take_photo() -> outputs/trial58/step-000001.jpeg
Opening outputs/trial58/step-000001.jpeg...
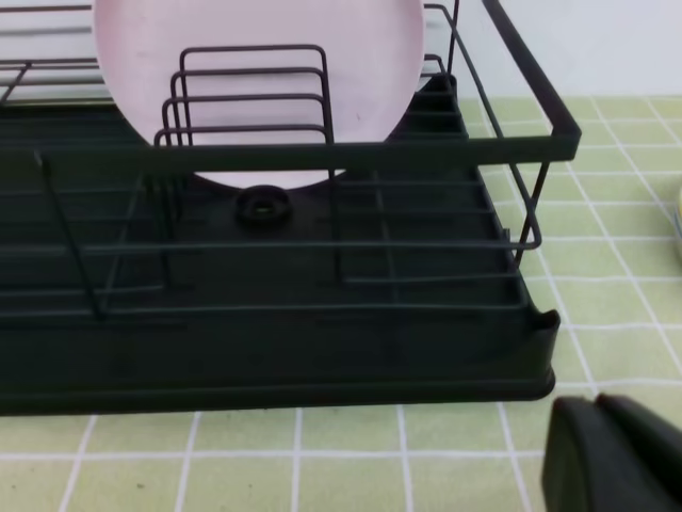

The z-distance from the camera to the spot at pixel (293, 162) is 24.6 centimeters.
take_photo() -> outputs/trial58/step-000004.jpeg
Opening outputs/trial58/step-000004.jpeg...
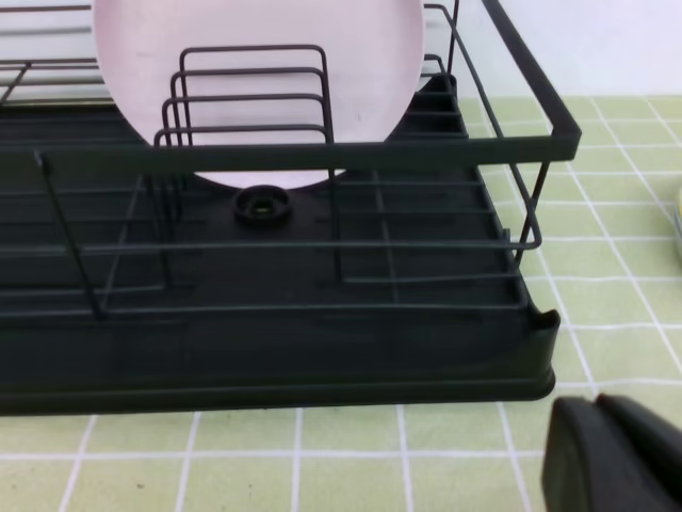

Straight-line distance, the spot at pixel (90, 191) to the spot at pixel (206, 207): 8.2 centimeters.
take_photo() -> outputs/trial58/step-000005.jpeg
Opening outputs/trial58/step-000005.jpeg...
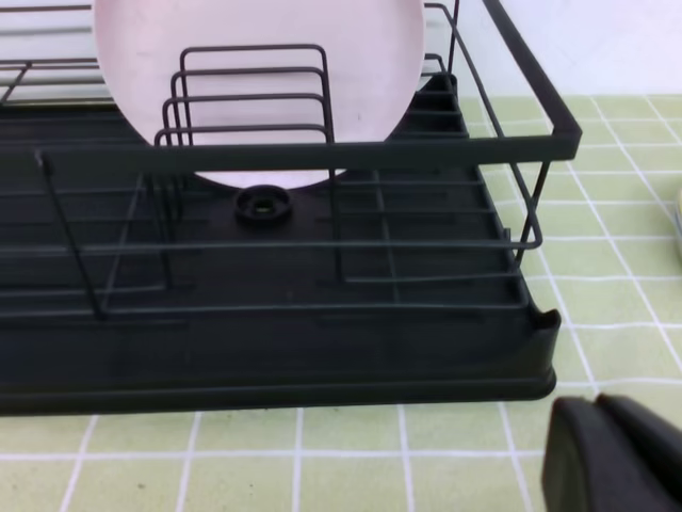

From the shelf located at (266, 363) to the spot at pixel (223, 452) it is 5.3 centimeters.
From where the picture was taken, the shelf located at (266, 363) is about 33.1 centimeters away.
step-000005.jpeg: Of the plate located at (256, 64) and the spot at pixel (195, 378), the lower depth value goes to the spot at pixel (195, 378).
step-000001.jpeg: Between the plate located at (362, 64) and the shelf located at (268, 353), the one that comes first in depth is the shelf.
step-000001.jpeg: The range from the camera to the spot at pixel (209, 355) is 33.4 centimeters.
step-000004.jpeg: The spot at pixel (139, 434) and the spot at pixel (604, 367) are 23.6 centimeters apart.
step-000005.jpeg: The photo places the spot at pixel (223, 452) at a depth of 29.5 centimeters.
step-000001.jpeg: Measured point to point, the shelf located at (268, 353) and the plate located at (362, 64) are 18.7 centimeters apart.
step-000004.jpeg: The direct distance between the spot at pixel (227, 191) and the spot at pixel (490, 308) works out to 19.4 centimeters.
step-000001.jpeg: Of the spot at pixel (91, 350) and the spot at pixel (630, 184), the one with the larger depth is the spot at pixel (630, 184).
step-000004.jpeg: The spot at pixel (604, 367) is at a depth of 33.9 centimeters.
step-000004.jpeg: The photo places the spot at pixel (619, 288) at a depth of 38.6 centimeters.
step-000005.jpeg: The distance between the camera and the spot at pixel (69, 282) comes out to 38.1 centimeters.
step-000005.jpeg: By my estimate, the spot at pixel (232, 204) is 42.7 centimeters from the camera.
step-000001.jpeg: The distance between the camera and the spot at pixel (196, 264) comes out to 38.9 centimeters.
